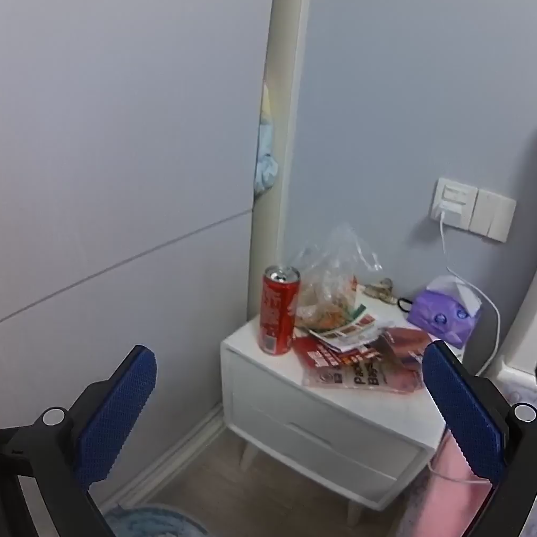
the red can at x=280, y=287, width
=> Approximately 0.055 meters.
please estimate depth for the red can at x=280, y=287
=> Approximately 0.491 meters.
